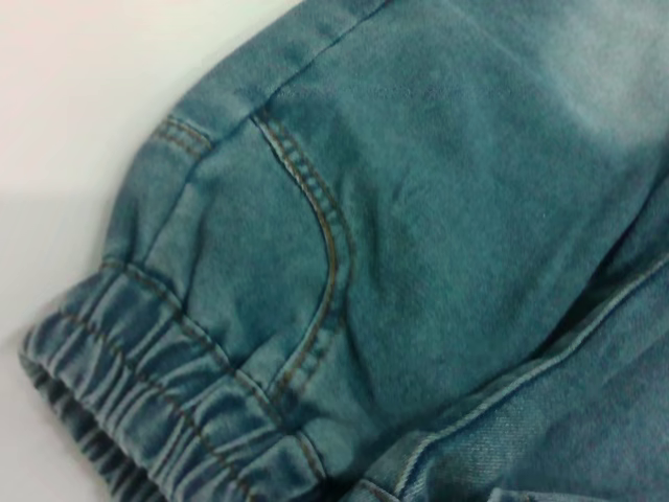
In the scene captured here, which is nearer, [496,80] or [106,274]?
[106,274]

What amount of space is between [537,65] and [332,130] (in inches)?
4.34

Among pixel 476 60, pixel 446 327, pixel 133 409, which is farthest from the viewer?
pixel 476 60

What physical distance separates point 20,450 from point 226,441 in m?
0.064

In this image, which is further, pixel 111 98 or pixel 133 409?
pixel 111 98

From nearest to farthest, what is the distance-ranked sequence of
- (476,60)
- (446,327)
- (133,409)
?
(133,409) → (446,327) → (476,60)

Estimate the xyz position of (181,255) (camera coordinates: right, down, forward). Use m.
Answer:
(-0.051, 0.001, 0.222)

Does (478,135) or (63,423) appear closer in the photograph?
(63,423)

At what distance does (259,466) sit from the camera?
0.649 ft

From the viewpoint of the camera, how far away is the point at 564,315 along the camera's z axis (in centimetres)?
25.1

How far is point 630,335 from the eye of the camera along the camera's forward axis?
0.247m

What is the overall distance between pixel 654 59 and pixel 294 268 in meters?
0.227

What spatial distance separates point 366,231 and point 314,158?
3.6 cm

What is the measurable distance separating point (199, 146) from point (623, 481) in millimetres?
205

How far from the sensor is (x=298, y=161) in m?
0.251

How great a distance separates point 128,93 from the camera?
24.4cm

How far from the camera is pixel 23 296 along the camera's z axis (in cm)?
21.4

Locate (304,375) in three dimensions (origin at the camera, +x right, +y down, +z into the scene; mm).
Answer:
(-8, 42, 219)

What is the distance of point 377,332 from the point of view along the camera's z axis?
232 mm

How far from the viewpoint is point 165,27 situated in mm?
257

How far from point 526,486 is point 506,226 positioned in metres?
0.102

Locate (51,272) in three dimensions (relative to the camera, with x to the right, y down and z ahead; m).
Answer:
(-0.094, 0.006, 0.219)

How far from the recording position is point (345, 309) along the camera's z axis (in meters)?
0.235
